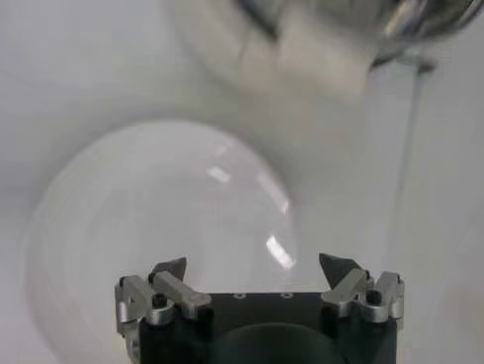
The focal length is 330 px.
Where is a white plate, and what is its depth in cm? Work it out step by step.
Position in the image: (169, 194)
Edges: (26, 292), (272, 175)
Apparent size = sqrt((272 - 26)^2 + (292 - 175)^2) = 272 px
Physical size: about 29.8 cm
Depth = focal length * physical size / apparent size = 330 * 29.8 / 272 = 36.2 cm
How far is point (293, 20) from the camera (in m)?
0.231
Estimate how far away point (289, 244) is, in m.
0.436
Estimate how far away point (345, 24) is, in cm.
23.9
